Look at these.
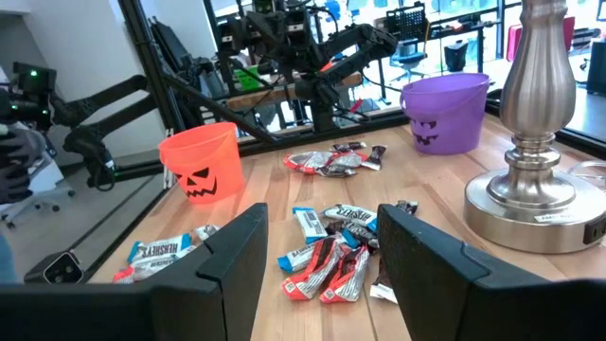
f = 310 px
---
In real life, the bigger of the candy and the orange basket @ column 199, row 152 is the orange basket.
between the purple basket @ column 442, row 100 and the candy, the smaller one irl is the candy.
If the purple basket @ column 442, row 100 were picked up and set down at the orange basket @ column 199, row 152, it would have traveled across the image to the left.
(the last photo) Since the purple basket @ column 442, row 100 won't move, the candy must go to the right in the image to meet it.
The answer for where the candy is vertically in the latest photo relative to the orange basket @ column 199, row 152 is down.
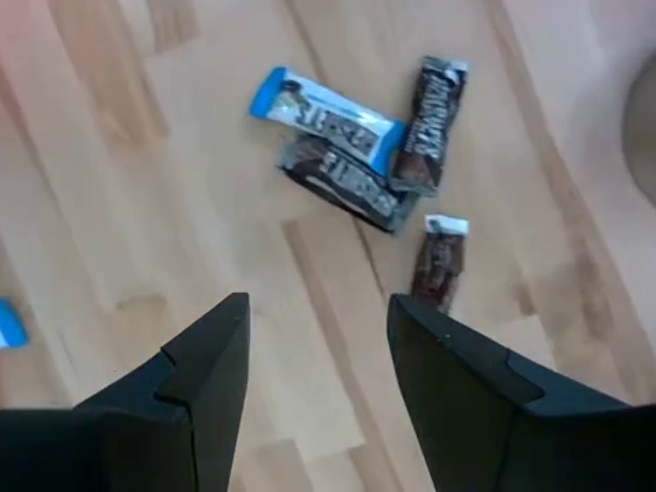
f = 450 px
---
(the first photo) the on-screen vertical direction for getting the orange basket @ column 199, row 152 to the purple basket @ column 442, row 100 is up
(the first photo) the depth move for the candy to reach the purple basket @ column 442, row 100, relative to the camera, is farther
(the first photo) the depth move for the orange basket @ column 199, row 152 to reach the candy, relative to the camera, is closer
